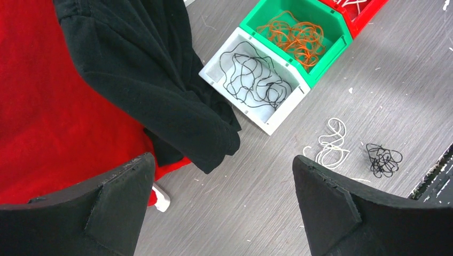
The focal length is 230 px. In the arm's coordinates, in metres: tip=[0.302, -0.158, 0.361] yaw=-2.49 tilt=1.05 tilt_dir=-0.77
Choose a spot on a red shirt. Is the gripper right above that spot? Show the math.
Red shirt: at (53, 106)
Going straight down, the gripper lands at: (266, 163)
Gap right in the picture ~ -0.226 m
Gap up in the picture ~ 0.065 m
Picture right, in the arm's axes = (cos(yaw), sin(yaw)) = (cos(-2.49), sin(-2.49)) = (-0.795, -0.606)
Picture up, in the arm's axes = (-sin(yaw), cos(yaw)) = (0.606, -0.795)
Move = gap right * picture right + gap up * picture up = -0.226 * (-0.795, -0.606) + 0.065 * (0.606, -0.795) = (0.219, 0.085) m
Goal = tip + move = (0.302, -0.158) + (0.219, 0.085) = (0.521, -0.073) m
Distance to move = sqrt(0.219**2 + 0.085**2) = 0.235 m
Lined up (within 0.02 m)? 0.235 >= 0.02, so no
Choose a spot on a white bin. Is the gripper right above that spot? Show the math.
White bin: at (278, 114)
Going straight down, the gripper lands at: (266, 163)
Gap right in the picture ~ 0.028 m
Gap up in the picture ~ 0.092 m
Picture right, in the arm's axes = (cos(yaw), sin(yaw)) = (cos(-2.49), sin(-2.49)) = (-0.795, -0.606)
Picture up, in the arm's axes = (-sin(yaw), cos(yaw)) = (0.606, -0.795)
Move = gap right * picture right + gap up * picture up = 0.028 * (-0.795, -0.606) + 0.092 * (0.606, -0.795) = (0.033, -0.090) m
Goal = tip + move = (0.302, -0.158) + (0.033, -0.090) = (0.335, -0.248) m
Distance to move = sqrt(0.033**2 + (-0.090)**2) = 0.096 m
Lined up (within 0.02 m)? 0.096 >= 0.02, so no
